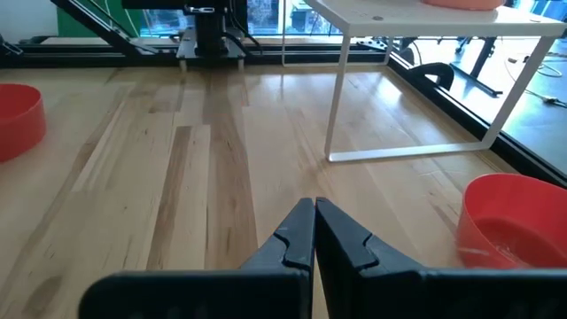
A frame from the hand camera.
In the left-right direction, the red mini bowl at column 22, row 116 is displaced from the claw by 298 mm left.
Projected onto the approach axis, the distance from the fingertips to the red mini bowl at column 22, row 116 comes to 209 mm.
